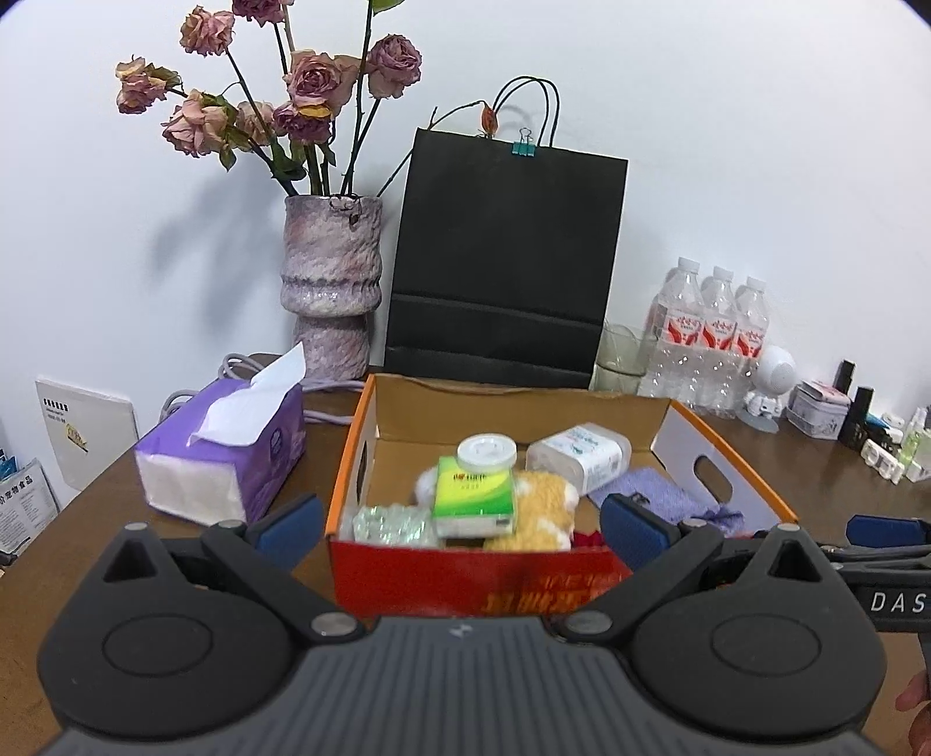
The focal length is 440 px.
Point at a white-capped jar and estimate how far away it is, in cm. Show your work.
Pixel: (486, 451)
Opposite edges: (456, 453), (516, 453)
Span in the image = 516 - 456 = 60 px
Physical span ~ 4.0 cm
Distance = focal length * physical span / span in the image = 440 * 4.0 / 60 = 29.3 cm
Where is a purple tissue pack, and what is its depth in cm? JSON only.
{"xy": [224, 451], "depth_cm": 25.9}
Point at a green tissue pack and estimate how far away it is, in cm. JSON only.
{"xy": [475, 495], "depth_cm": 26.2}
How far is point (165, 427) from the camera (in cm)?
27.4
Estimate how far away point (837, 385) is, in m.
0.610
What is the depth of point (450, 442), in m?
0.440
